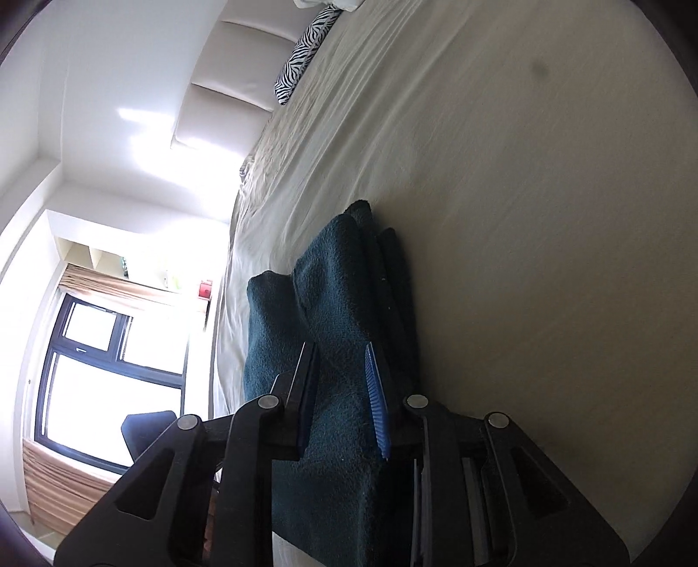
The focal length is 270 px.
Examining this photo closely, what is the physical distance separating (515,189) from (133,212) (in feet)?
7.517

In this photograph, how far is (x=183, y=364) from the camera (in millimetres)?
2043

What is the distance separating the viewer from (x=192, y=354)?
2092mm

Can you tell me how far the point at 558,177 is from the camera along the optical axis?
0.106 m

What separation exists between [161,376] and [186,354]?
1.094 ft

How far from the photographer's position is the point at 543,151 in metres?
0.116

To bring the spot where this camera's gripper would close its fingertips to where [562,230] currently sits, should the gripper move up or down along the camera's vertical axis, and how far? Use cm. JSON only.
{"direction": "up", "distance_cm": 6.1}

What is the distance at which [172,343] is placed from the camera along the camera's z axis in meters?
2.079

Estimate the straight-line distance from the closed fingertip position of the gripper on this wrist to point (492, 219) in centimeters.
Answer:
11.5

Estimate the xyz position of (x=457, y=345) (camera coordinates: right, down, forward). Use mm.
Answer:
(65, 39, 143)

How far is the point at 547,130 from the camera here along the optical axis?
0.369 feet

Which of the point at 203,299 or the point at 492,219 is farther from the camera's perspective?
the point at 203,299

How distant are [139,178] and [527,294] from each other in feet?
7.822

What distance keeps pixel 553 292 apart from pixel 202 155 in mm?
2044

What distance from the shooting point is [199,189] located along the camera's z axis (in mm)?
1799

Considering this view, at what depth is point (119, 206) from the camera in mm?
1484

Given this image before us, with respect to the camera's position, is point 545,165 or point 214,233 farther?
point 214,233

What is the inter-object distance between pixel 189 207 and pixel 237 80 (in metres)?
1.171

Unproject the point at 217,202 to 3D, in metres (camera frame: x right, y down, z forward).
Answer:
(-1.032, -0.614, 1.934)

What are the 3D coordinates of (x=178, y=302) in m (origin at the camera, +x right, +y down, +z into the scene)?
(-1.513, 0.220, 2.104)

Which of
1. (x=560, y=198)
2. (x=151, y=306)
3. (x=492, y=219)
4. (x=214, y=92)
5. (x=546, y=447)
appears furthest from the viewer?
(x=151, y=306)

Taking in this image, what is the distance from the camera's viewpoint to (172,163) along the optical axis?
1560 millimetres

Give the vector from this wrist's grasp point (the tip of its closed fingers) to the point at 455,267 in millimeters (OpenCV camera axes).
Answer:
(69, -43, 31)

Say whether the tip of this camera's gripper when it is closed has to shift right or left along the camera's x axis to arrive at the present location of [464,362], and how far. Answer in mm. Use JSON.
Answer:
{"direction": "right", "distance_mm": 66}

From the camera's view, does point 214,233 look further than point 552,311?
Yes

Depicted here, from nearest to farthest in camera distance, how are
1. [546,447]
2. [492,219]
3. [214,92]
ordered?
[546,447]
[492,219]
[214,92]

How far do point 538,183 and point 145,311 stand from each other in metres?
2.664
